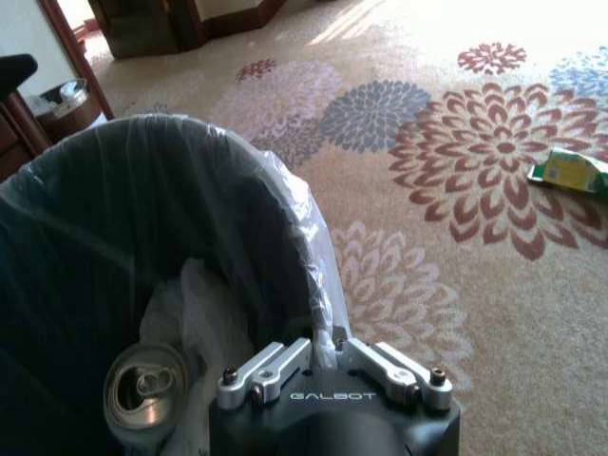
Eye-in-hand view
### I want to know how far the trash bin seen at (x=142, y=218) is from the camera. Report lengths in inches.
About 8.1 in.

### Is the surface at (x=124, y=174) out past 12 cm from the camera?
Yes.

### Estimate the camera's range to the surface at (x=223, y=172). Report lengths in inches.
About 7.6 in.

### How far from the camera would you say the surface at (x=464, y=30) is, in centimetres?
About 127.6 cm.

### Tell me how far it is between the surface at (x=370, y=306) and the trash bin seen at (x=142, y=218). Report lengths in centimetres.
About 47.4 cm.

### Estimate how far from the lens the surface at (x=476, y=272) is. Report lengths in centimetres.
About 59.4 cm.

